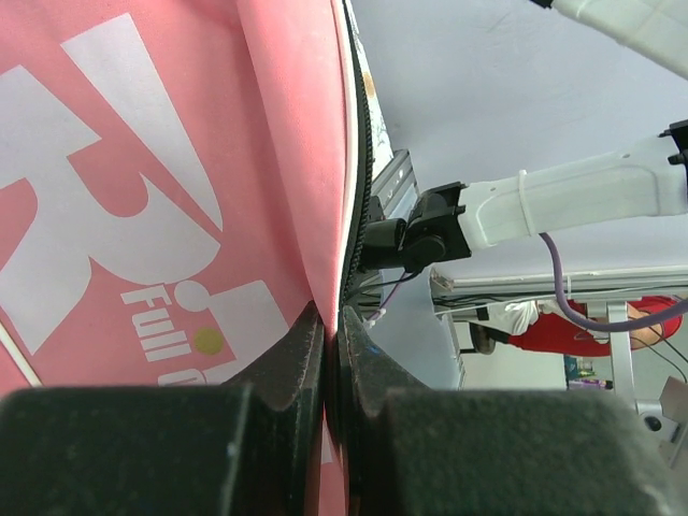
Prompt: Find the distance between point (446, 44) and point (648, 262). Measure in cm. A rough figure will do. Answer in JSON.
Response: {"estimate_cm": 50}

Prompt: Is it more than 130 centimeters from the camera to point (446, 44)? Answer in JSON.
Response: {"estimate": false}

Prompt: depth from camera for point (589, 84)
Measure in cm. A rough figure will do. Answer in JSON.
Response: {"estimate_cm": 61}

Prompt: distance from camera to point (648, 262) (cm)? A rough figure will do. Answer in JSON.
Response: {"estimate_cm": 72}

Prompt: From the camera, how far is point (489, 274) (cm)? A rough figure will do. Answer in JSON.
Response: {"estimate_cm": 83}

